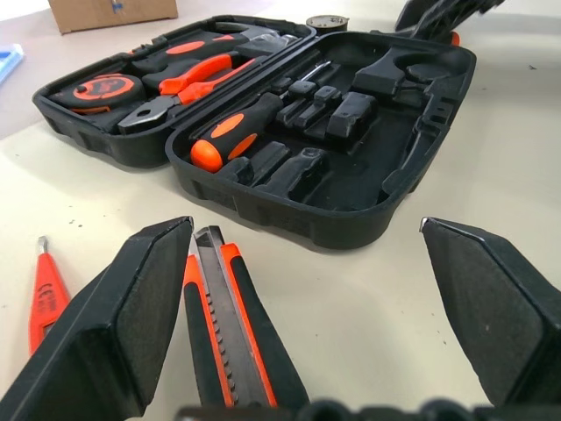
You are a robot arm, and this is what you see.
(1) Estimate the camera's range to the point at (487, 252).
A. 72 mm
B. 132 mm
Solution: A.
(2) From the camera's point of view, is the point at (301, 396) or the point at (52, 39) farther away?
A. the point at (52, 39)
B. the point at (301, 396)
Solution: A.
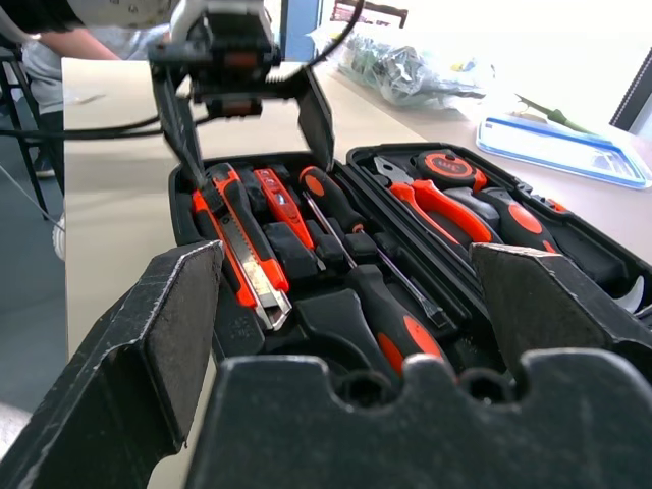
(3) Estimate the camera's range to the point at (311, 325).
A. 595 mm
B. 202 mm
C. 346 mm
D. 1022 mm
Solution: B.
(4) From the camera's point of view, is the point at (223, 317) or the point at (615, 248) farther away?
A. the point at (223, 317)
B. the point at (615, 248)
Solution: B.
